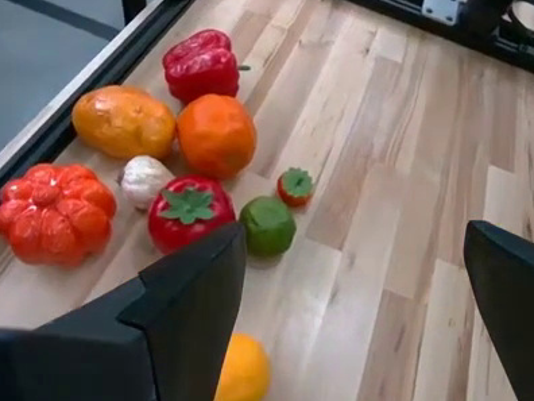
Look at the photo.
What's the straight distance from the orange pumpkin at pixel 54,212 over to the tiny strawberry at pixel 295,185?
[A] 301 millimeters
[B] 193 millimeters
[B] 193 millimeters
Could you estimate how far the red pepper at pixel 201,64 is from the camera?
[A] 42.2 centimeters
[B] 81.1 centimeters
[A] 42.2 centimeters
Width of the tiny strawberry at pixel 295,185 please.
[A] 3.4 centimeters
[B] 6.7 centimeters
[A] 3.4 centimeters
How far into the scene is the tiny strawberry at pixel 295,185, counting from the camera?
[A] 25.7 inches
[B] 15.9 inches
[B] 15.9 inches
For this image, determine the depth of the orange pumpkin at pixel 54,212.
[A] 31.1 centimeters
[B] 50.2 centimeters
[A] 31.1 centimeters
